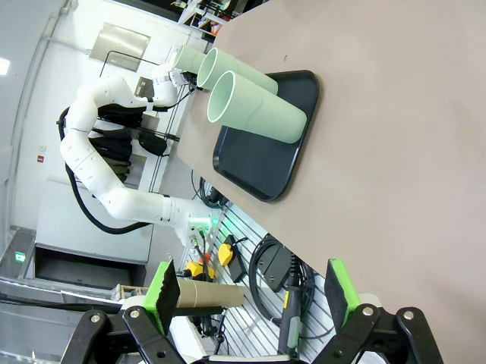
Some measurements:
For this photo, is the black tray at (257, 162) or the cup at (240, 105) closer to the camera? The cup.
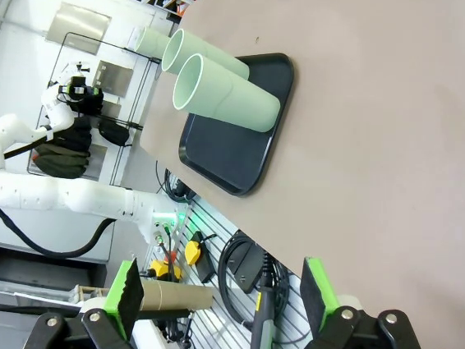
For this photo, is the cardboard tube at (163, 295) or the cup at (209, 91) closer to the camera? The cup.
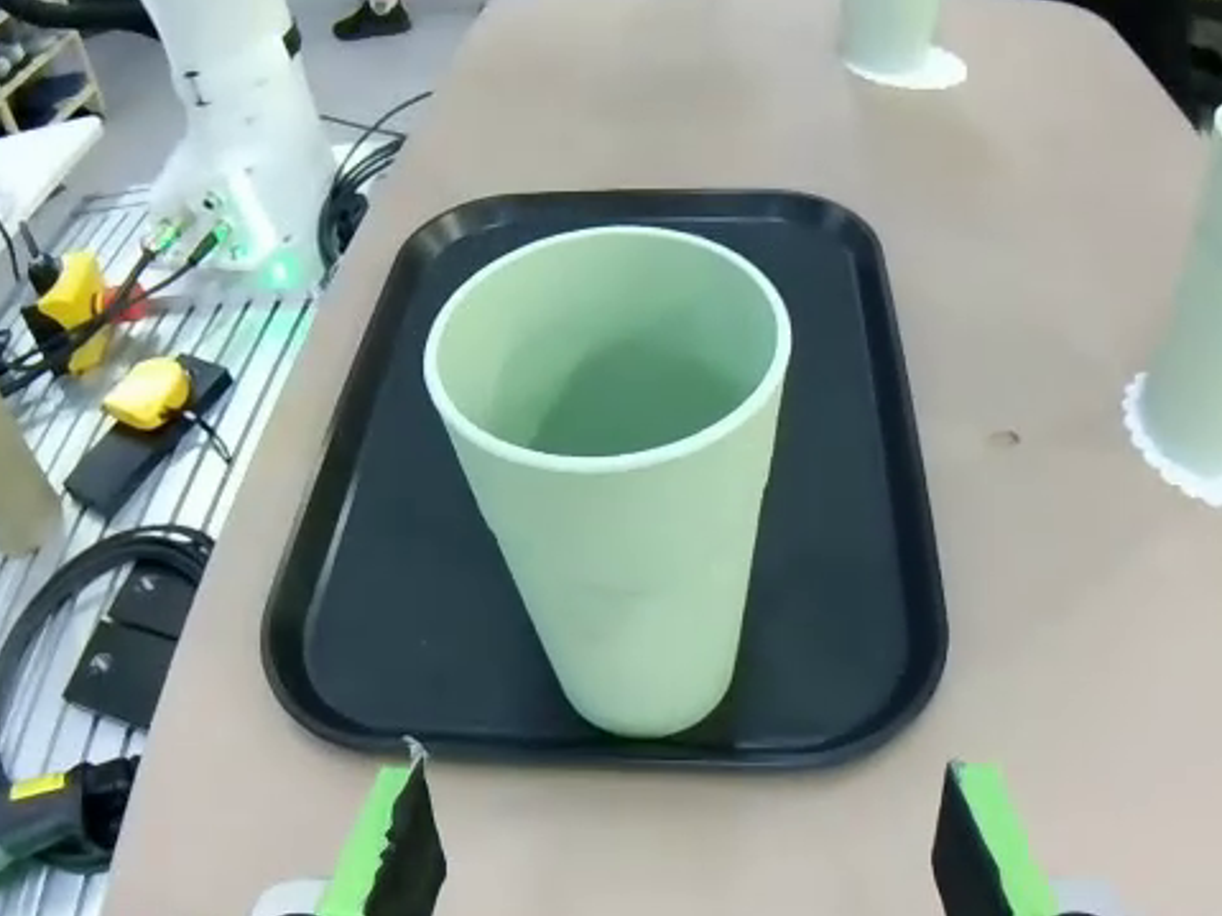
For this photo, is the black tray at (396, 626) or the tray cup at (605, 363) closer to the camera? The tray cup.
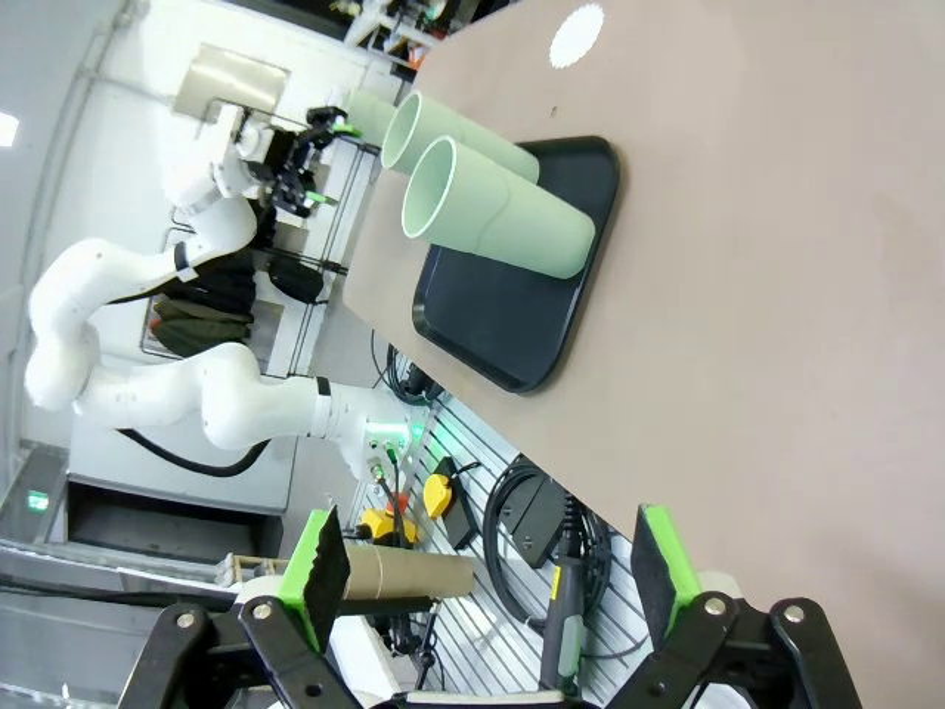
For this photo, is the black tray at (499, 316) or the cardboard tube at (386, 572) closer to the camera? The black tray.
